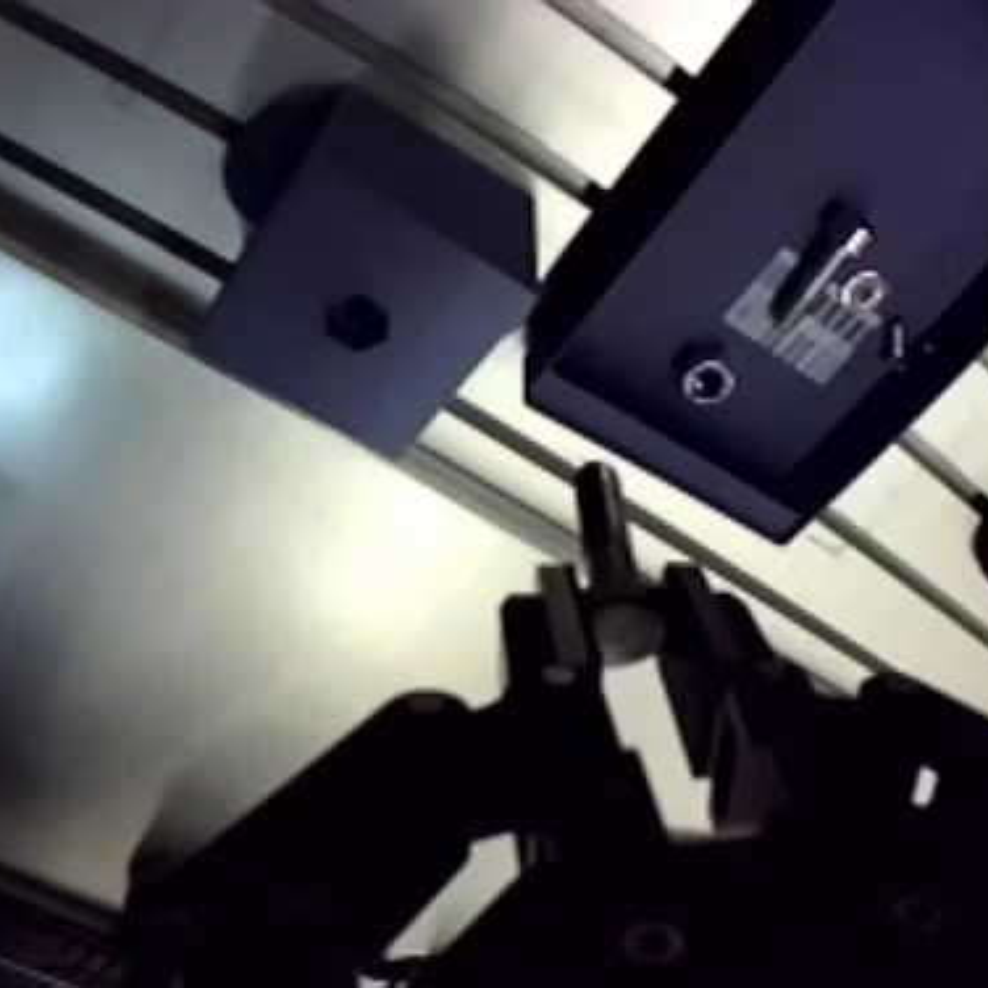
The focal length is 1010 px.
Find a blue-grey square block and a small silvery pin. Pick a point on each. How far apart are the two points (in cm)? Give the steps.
Blue-grey square block: pixel (424, 222), depth ≈ 26.6 cm
Small silvery pin: pixel (842, 258), depth ≈ 31.3 cm
Gap in the image plane ≈ 13.9 cm
Depth gap = 31.3 - 26.6 = 4.7 cm
Total distance = sqrt(gap in the image plane^2 + depth gap^2) = sqrt(13.9^2 + 4.7^2) = 14.7 cm
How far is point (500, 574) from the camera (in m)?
0.427
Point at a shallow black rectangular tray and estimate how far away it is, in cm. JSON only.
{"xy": [960, 135], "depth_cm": 28.9}
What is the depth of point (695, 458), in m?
0.360
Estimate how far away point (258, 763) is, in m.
0.534
